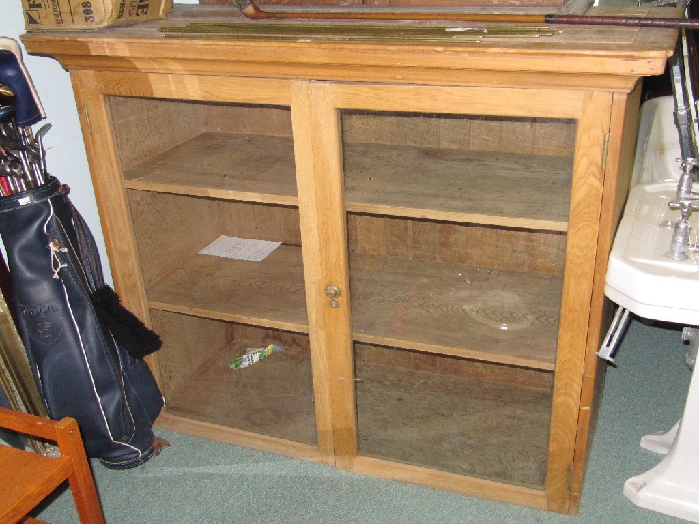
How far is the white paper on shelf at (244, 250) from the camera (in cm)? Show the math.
Endpoints: (198, 252), (281, 242)
Actual span ≈ 25.4 cm
Span in pixels = √((281 - 198)² + (252 - 242)²) = 84 px
Focal length ≈ 680 px
Depth = focal length × actual span / span in pixels = 680 × 25.4 / 84 = 205.6 cm
